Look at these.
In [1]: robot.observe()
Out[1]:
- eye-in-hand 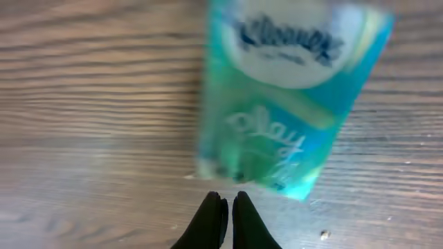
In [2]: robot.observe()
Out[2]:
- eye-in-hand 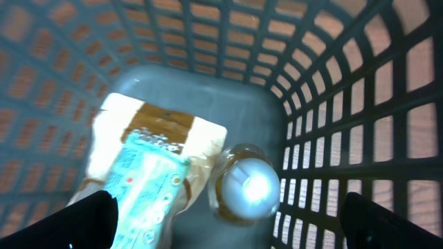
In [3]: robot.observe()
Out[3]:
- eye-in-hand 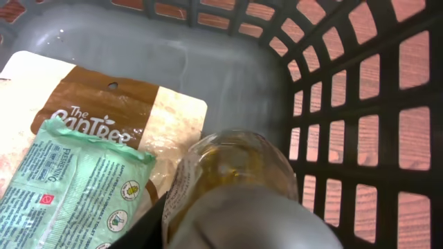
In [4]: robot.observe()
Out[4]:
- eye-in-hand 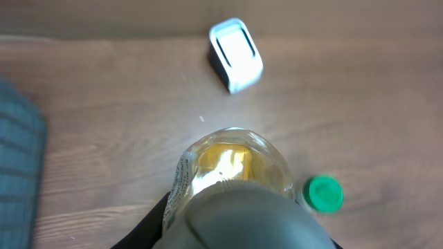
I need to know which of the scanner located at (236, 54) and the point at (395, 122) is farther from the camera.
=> Measured from the camera, the farther of the scanner located at (236, 54) and the point at (395, 122) is the point at (395, 122).
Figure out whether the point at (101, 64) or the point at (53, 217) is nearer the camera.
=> Weighing the point at (53, 217) against the point at (101, 64) for camera distance, the nearer is the point at (53, 217).
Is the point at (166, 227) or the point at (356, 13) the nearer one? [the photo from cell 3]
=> Between the point at (166, 227) and the point at (356, 13), the lens is nearest to the point at (166, 227).
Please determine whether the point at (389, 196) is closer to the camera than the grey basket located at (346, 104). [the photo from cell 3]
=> yep
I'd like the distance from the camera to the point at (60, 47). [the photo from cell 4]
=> The camera sees the point at (60, 47) at a depth of 505 mm.
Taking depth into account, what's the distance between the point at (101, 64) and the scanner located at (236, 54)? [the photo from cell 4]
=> The straight-line distance between the point at (101, 64) and the scanner located at (236, 54) is 307 mm.
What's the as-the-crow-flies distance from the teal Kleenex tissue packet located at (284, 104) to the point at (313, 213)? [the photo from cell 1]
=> The teal Kleenex tissue packet located at (284, 104) and the point at (313, 213) are 85 mm apart.
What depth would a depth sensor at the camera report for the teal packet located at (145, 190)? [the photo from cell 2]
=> The camera is separated from the teal packet located at (145, 190) by 225 mm.
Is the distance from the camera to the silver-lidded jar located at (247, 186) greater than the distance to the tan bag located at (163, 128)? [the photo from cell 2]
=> nope
